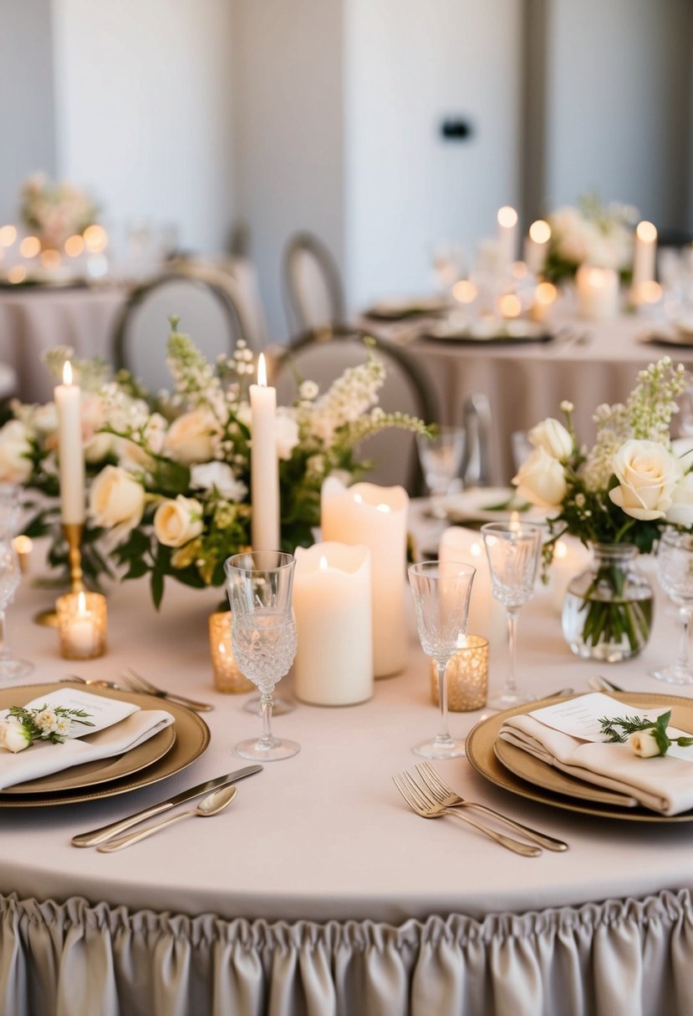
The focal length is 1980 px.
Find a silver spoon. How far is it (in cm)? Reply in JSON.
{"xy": [201, 810], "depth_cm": 164.1}
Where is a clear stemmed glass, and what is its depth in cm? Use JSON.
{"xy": [263, 636], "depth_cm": 171.2}
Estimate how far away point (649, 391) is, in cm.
194.8
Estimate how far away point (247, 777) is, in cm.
171.3
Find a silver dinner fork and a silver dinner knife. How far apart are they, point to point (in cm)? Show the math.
Silver dinner fork: at (461, 802), depth: about 164.4 cm
Silver dinner knife: at (161, 805), depth: about 164.1 cm
Gap in the image plane: about 24.8 cm
Depth gap = 164.4 - 164.1 = 0.3 cm
Straight-line distance = sqrt(gap in the image plane^2 + depth gap^2) = sqrt(24.8^2 + 0.3^2) = 24.8 cm
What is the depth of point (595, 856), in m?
1.564
